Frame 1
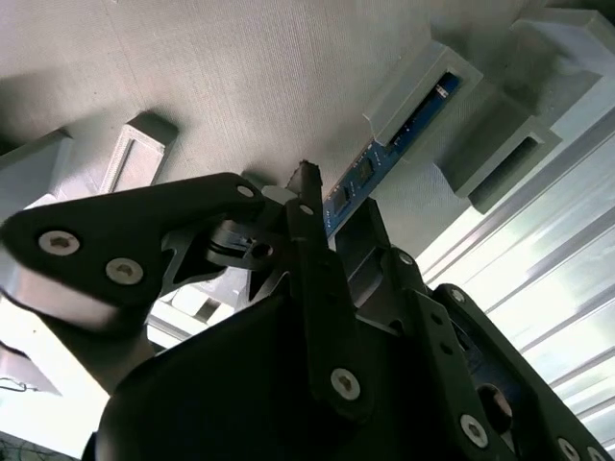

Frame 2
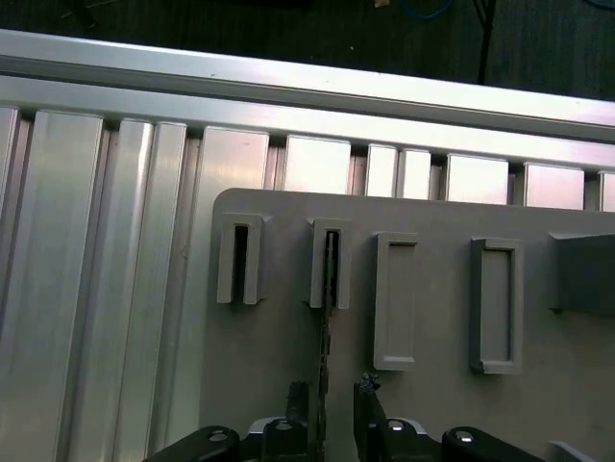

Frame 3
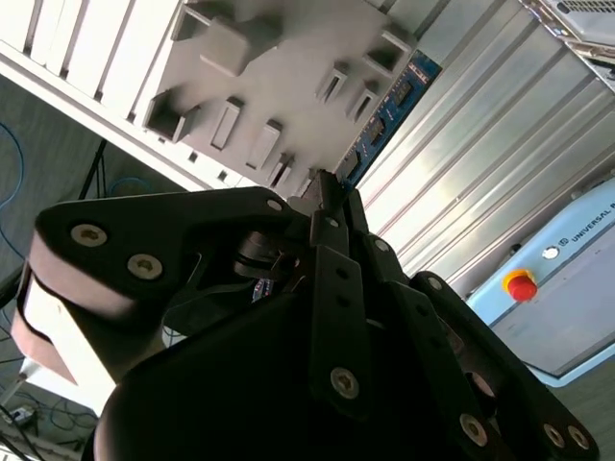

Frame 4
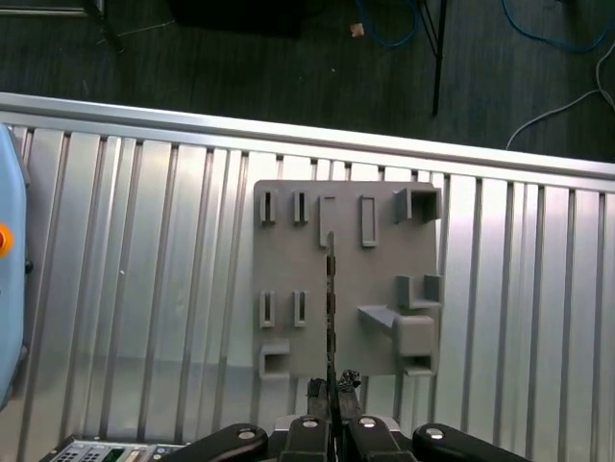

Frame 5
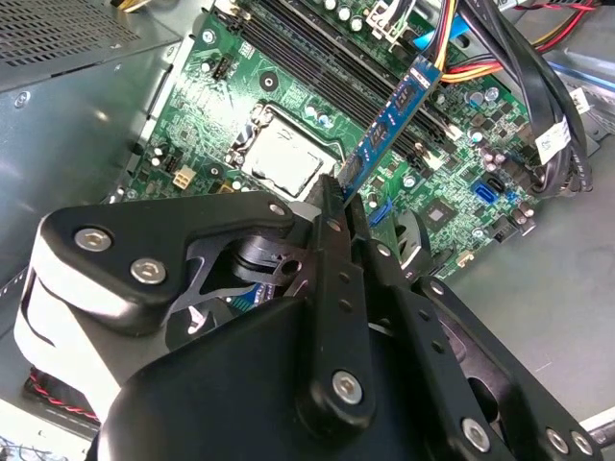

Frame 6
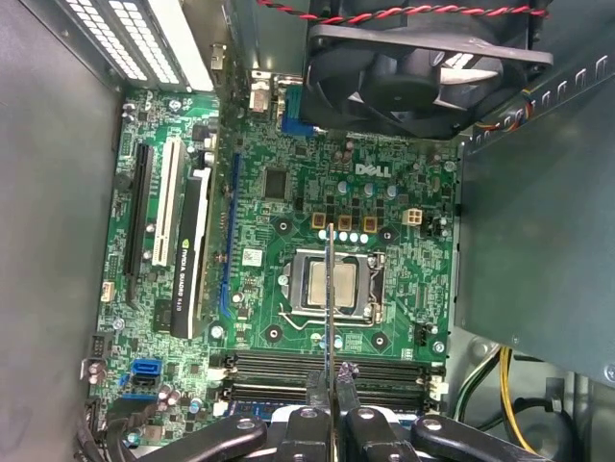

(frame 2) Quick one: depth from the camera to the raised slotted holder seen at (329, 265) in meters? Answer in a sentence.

The raised slotted holder seen at (329, 265) appears at a camera distance of 0.147 m.

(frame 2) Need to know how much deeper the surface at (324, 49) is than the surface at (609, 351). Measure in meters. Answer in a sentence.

Along the depth axis, the surface at (324, 49) lies beyond the surface at (609, 351) by 0.877 m.

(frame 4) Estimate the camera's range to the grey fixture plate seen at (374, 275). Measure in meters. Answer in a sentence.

The depth at the grey fixture plate seen at (374, 275) is 0.426 m.

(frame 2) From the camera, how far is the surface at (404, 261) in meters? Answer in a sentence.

The z-distance from the camera to the surface at (404, 261) is 0.165 m.

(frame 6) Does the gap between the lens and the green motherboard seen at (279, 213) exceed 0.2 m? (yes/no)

Yes

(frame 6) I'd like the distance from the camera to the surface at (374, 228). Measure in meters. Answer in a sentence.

From the lens, the surface at (374, 228) is about 0.267 m away.

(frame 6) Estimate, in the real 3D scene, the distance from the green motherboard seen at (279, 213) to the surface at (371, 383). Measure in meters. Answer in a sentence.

The green motherboard seen at (279, 213) and the surface at (371, 383) are 0.134 m apart.

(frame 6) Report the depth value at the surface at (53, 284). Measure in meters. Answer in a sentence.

Looking through the camera, the surface at (53, 284) is about 0.208 m away.

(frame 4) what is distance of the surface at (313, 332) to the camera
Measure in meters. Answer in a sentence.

The surface at (313, 332) appears at a camera distance of 0.418 m.

